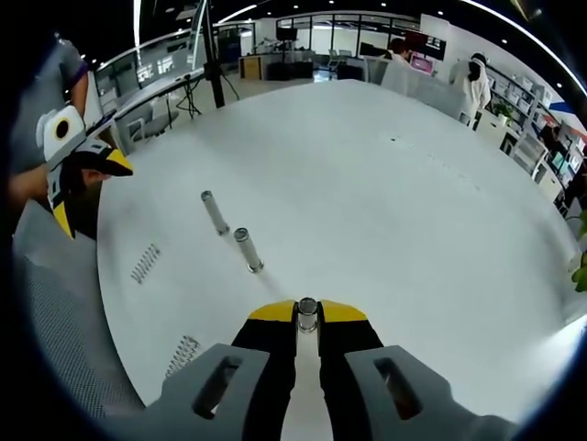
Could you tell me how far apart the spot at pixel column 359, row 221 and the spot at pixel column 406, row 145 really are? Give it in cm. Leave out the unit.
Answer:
26.3
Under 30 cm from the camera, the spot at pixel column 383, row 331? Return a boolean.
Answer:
true
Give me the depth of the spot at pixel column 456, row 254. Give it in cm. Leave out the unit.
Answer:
18.5
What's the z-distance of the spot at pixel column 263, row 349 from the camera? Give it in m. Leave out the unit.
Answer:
0.062
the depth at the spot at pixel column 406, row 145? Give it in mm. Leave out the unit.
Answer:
355
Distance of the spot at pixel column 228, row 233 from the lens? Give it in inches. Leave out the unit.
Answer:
8.2
